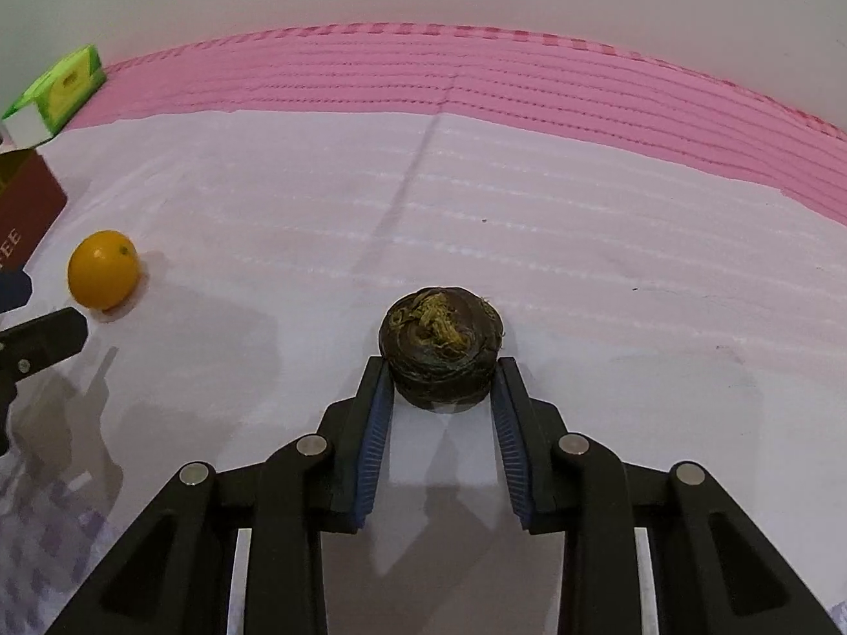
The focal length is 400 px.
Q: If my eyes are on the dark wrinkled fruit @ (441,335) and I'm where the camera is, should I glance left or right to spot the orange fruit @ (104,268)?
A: left
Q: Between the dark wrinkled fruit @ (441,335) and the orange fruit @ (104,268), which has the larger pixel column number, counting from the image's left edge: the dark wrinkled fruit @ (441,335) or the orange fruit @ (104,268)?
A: the dark wrinkled fruit
